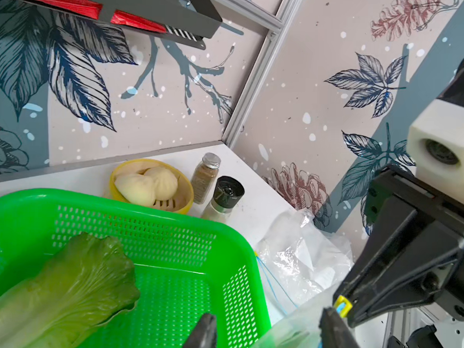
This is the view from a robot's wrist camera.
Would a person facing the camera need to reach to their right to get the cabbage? yes
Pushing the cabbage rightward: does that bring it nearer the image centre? yes
